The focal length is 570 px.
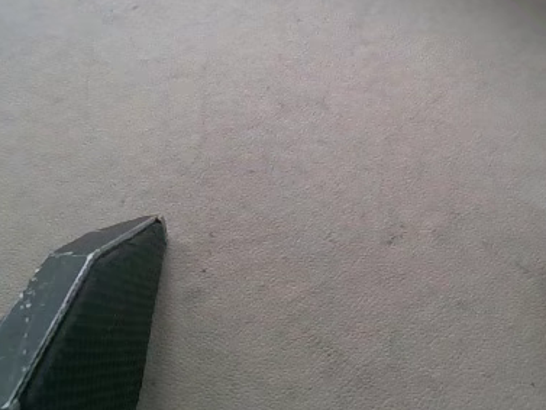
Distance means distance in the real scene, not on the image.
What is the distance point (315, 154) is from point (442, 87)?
0.035 metres

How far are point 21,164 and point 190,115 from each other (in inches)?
1.39

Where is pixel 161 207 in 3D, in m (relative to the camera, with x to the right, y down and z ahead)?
(-0.021, 0.001, 0.112)

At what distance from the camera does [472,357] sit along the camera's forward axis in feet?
0.307

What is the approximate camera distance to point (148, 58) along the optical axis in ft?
0.441

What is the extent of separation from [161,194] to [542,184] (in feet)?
0.250

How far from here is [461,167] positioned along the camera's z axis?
115mm

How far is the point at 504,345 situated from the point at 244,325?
0.044 meters

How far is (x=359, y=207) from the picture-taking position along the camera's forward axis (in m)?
0.110

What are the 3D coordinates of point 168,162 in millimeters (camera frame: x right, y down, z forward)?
(-21, -9, 117)

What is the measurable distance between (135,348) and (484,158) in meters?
0.077

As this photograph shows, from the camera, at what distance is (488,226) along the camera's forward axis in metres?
0.107

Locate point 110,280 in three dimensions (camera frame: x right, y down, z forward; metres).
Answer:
(-0.023, 0.011, 0.082)

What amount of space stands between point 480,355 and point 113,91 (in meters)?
0.093

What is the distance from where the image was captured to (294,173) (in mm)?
115

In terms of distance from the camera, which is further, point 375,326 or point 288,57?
point 288,57

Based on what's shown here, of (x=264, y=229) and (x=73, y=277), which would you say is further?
(x=264, y=229)

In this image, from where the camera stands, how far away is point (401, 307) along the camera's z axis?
0.324 feet

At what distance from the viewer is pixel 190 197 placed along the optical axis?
0.113m

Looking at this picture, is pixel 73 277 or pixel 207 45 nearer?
pixel 73 277

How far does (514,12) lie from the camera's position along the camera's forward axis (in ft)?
0.463
